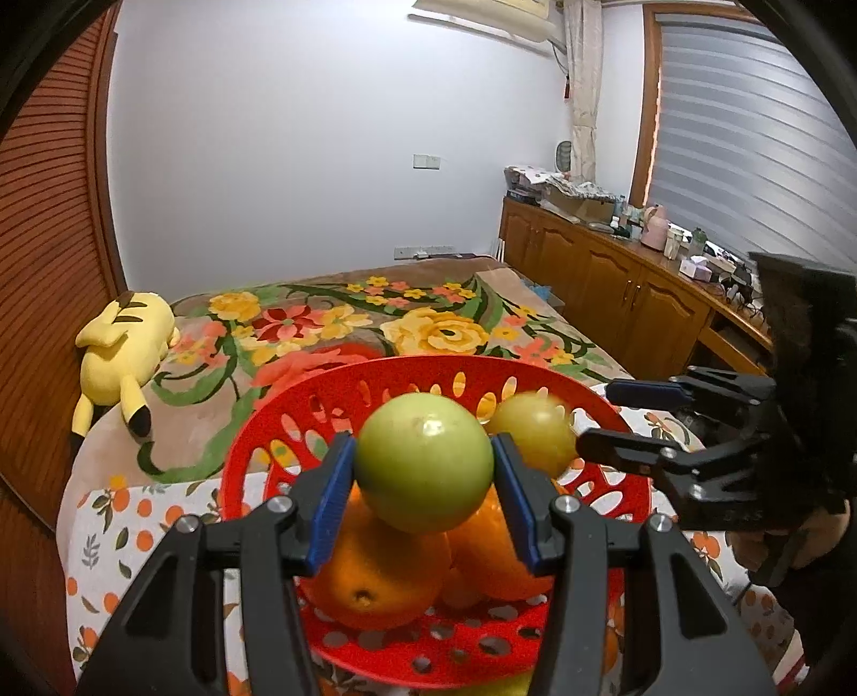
[request] If the green fruit located at (423, 460) and the yellow plush toy swapped places, would the green fruit located at (423, 460) end up closer to the camera than it is now?
[reply] No
[request] Would the left-right distance between the green fruit located at (423, 460) and the yellow plush toy start shrinking if the green fruit located at (423, 460) rolled toward the left of the picture?
[reply] Yes
[request] Moving the yellow plush toy which way, right or left, would make it more off-centre in the picture?
[reply] Left
[request] If rows were numbered upward starting from the bottom edge, which of the yellow plush toy or the green fruit located at (423, 460) would be in a higher-numbered row?
[reply] The yellow plush toy
[request] Moving at the same steady speed straight from the camera, which could the gripper reach last, the yellow plush toy or the green fruit located at (423, 460)?
[reply] The yellow plush toy
